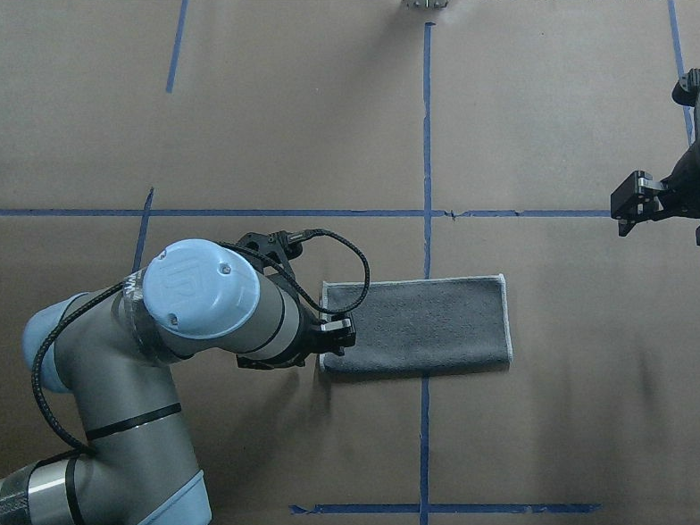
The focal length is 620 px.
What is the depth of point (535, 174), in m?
0.93
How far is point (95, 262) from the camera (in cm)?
86.1
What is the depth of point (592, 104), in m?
0.97
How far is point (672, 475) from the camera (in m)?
0.77
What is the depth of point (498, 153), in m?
0.93
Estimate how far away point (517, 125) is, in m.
0.95
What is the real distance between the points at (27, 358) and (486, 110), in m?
0.70
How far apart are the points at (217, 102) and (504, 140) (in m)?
0.45
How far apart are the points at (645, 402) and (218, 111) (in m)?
0.75
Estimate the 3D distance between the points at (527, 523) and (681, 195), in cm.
42.2
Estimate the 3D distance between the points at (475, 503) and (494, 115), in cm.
56.4
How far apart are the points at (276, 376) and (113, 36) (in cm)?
63.6
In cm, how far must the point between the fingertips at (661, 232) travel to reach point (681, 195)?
12.2
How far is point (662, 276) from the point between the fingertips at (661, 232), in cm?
15.9
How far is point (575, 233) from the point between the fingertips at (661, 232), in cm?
18.0
